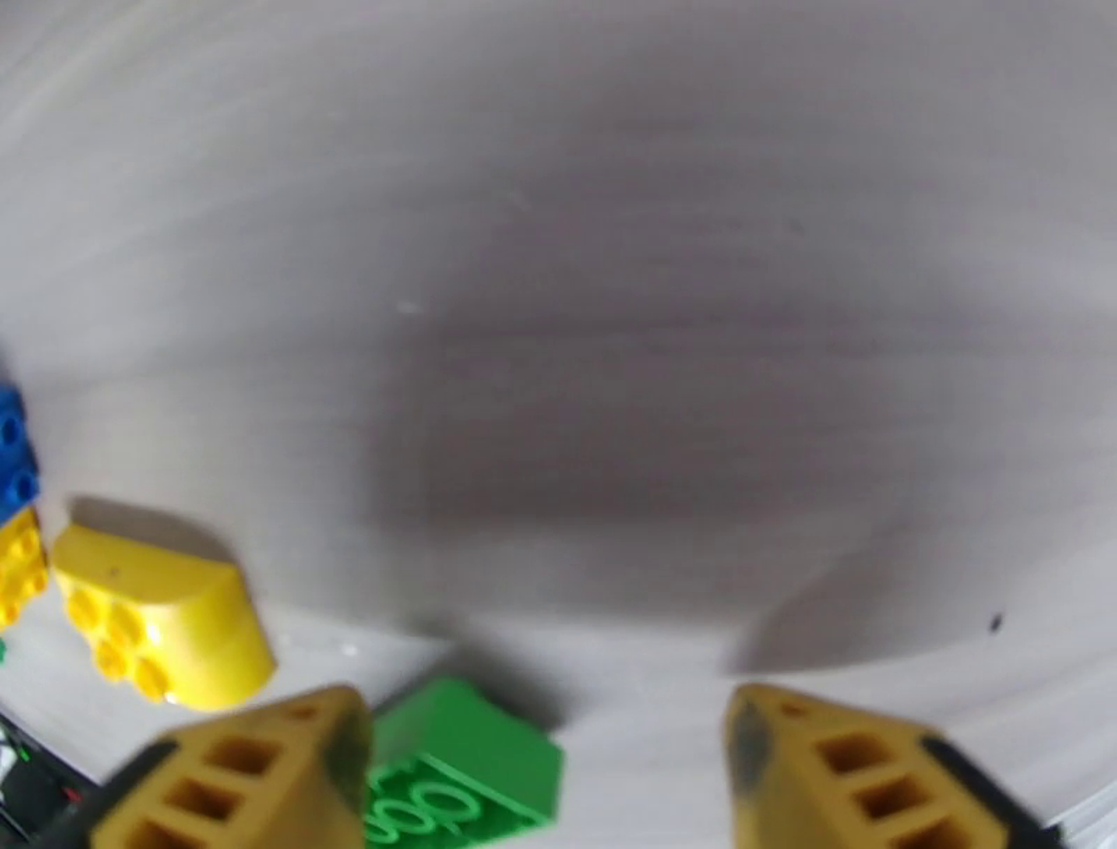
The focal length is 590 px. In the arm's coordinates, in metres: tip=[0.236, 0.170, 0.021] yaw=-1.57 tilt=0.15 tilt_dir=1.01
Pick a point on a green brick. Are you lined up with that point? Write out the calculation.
Green brick: pixel (461, 781)
Where the gripper would land: (576, 669)
Gap right in the image ≈ -0.017 m
Gap up in the image ≈ -0.007 m
Image right, in the arm's axes = (cos(yaw), sin(yaw)) = (cos(-1.57), sin(-1.57)) = (0.001, -1.000)
Image up, in the arm's axes = (-sin(yaw), cos(yaw)) = (1.000, 0.001)
Move = gap right × image right + gap up × image up = -0.017 × (0.001, -1.000) + (-0.007) × (1.000, 0.001) = (-0.007, 0.017) m
Goal = tip + move = (0.236, 0.170) + (-0.007, 0.017) = (0.229, 0.187) m
Length of the move = √((-0.007)² + 0.017²) = 0.018 m
Lined up (within 0.02 m)? 0.018 < 0.02, so yes
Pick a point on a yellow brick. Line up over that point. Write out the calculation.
Yellow brick: pixel (162, 615)
Where the gripper would land: (576, 669)
Gap right in the image ≈ -0.078 m
Gap up in the image ≈ 0.013 m
Image right, in the arm's axes = (cos(yaw), sin(yaw)) = (cos(-1.57), sin(-1.57)) = (0.001, -1.000)
Image up, in the arm's axes = (-sin(yaw), cos(yaw)) = (1.000, 0.001)
Move = gap right × image right + gap up × image up = -0.078 × (0.001, -1.000) + 0.013 × (1.000, 0.001) = (0.013, 0.078) m
Goal = tip + move = (0.236, 0.170) + (0.013, 0.078) = (0.249, 0.248) m
Length of the move = √(0.013² + 0.078²) = 0.079 m
Already lined up (within 0.02 m)? 0.079 ≥ 0.02, so no
